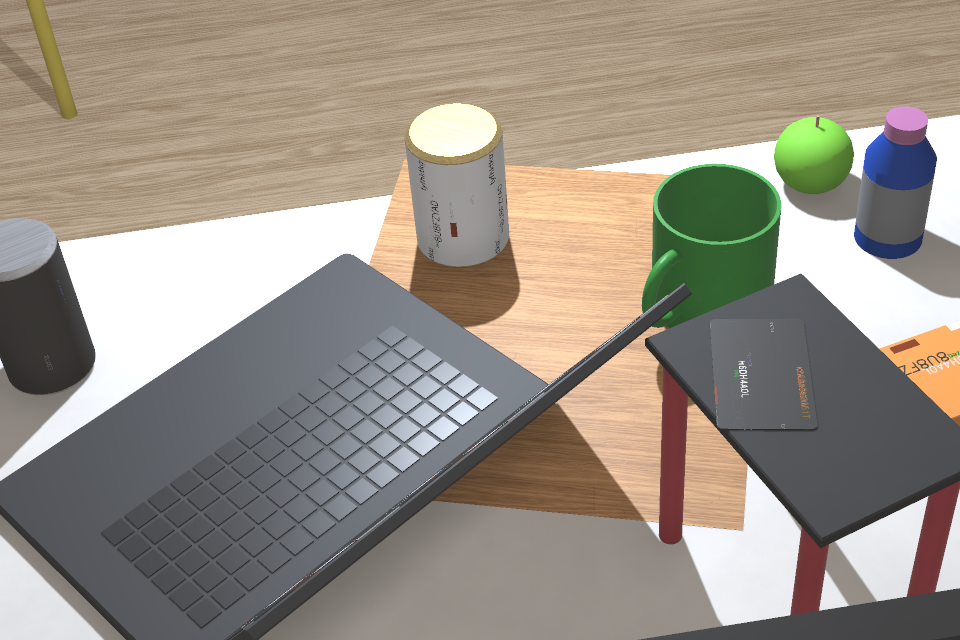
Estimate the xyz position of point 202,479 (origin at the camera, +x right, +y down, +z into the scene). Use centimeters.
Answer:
(-19.0, 10.9, 103.6)

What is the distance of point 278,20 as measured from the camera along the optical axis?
2.935 metres

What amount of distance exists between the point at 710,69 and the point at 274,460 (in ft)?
6.076

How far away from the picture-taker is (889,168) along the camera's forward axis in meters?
1.116

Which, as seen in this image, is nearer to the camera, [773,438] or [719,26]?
[773,438]

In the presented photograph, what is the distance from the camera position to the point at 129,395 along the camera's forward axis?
3.605 feet

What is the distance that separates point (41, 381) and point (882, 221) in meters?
0.637

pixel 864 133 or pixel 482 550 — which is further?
pixel 864 133

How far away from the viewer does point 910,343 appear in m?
1.065

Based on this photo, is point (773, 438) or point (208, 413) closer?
point (773, 438)

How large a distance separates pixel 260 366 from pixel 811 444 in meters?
0.452

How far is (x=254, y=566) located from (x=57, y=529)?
14.2 cm

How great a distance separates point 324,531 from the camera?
3.266 ft

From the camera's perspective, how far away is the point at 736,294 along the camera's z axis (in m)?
1.086

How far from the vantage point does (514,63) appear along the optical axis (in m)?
2.778

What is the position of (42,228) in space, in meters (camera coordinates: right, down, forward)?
(-0.308, -0.064, 1.069)

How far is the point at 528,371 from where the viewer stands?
1.091 metres

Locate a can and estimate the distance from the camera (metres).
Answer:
[458, 184], 1.131 metres

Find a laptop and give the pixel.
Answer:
(277, 455)
